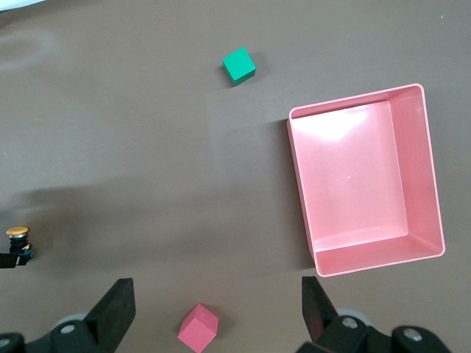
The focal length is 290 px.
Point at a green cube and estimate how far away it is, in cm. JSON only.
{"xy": [238, 62], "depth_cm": 54.4}
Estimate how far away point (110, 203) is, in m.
0.633
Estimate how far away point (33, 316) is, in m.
0.668
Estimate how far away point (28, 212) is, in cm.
63.9
